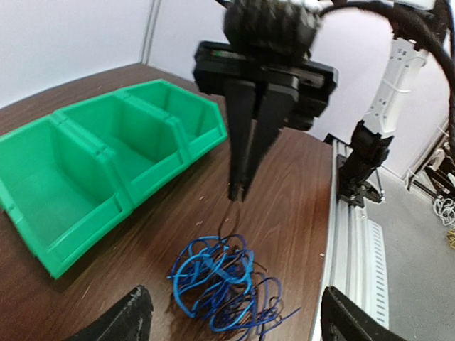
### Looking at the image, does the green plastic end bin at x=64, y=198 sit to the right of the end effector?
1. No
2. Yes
1. No

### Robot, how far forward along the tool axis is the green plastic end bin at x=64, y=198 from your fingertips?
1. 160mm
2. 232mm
1. 160mm

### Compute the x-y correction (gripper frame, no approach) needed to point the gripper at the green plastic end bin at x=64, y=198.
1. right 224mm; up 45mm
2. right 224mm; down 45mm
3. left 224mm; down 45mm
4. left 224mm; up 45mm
3. left 224mm; down 45mm

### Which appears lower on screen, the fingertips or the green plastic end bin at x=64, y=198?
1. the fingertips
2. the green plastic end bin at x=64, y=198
1. the fingertips

